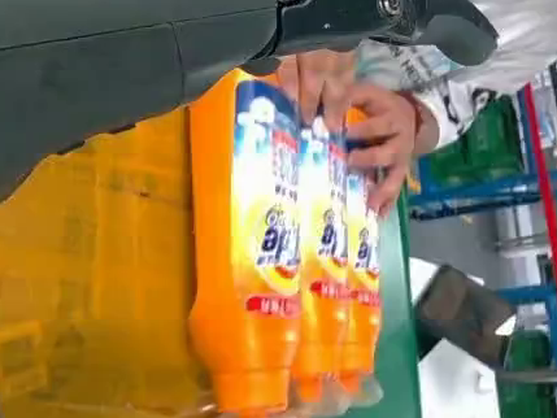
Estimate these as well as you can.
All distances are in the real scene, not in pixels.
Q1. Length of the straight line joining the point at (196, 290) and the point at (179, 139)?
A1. 118 mm

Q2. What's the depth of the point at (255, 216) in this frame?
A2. 409 mm

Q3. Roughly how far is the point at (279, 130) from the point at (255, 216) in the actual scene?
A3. 72 mm

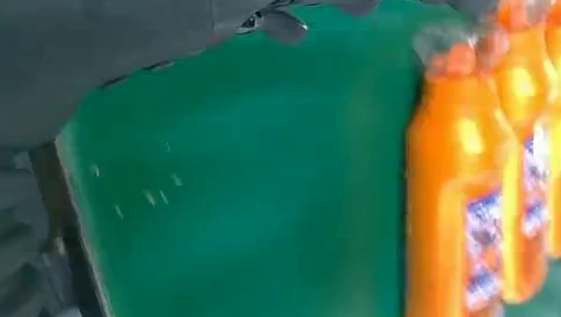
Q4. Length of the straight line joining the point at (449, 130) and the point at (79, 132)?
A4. 234 mm

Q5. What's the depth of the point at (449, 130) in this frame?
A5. 336 mm

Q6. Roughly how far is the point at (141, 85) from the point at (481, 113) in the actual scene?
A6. 229 mm

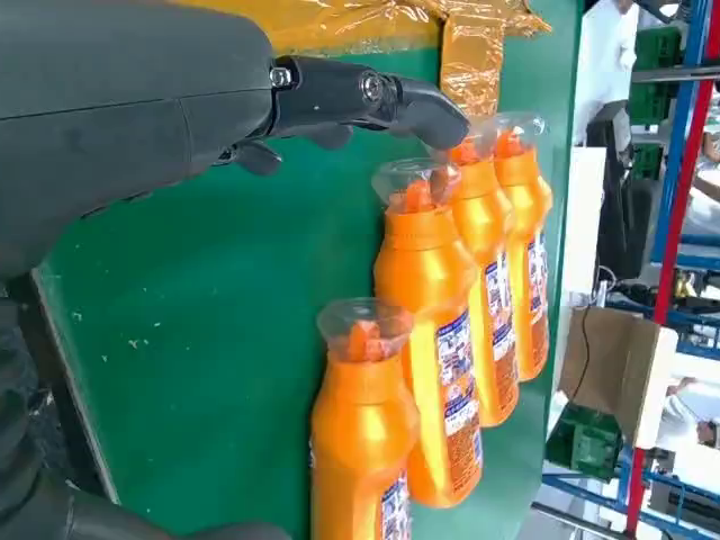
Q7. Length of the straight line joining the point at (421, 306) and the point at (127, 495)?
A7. 225 mm

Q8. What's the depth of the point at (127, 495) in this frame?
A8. 229 mm

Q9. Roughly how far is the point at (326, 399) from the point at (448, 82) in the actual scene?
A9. 304 mm

